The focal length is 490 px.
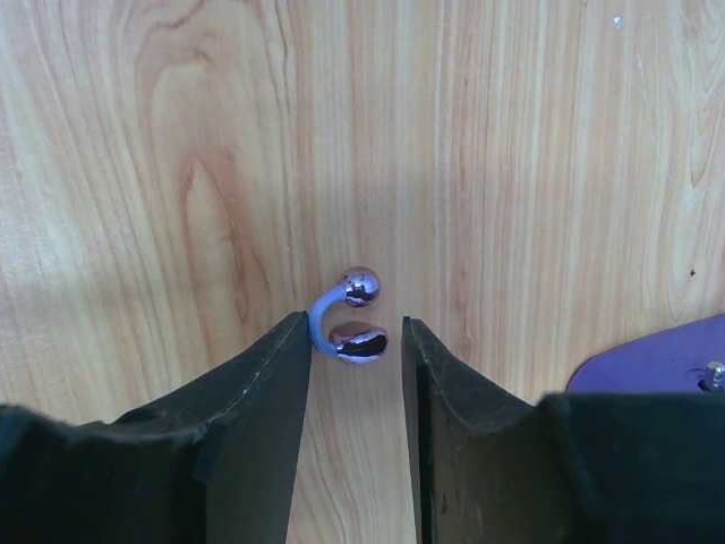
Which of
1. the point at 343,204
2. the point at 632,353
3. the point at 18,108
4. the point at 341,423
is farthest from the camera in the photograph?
the point at 632,353

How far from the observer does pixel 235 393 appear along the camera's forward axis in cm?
8.6

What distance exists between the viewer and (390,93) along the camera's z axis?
14.3 cm

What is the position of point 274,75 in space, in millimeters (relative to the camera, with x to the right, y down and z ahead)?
(-24, -53, 131)

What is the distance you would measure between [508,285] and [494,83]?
0.232 ft

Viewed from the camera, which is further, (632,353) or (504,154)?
(632,353)

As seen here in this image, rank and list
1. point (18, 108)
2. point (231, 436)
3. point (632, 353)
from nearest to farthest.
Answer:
point (231, 436) → point (18, 108) → point (632, 353)

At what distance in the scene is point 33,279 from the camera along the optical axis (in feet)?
0.405

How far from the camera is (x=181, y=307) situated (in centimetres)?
13.9

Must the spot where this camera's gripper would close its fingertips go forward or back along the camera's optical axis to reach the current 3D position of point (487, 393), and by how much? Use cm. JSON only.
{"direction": "back", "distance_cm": 6.4}

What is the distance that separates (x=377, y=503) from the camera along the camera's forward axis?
184 mm

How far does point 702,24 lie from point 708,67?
0.65 inches

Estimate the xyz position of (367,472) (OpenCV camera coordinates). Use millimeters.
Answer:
(2, 73, 178)

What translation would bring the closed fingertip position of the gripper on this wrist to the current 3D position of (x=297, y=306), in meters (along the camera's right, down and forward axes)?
(-0.018, -0.006, 0.002)

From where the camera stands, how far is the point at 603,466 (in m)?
0.031

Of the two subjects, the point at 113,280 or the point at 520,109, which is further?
the point at 520,109

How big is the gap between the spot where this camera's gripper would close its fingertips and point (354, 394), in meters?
0.030

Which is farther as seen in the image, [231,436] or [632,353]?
[632,353]

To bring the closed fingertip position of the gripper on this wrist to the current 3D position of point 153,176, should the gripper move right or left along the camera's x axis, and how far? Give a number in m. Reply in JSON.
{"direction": "left", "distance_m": 0.052}

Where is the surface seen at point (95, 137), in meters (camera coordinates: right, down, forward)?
(-0.066, -0.033, 0.120)

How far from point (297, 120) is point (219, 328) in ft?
0.210

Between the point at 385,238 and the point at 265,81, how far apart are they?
5.8cm

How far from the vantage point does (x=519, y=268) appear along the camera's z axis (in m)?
0.178

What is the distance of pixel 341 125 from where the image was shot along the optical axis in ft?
0.462

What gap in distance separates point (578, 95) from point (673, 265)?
94 mm

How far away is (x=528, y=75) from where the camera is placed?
0.519 feet

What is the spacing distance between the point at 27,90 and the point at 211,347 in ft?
0.259
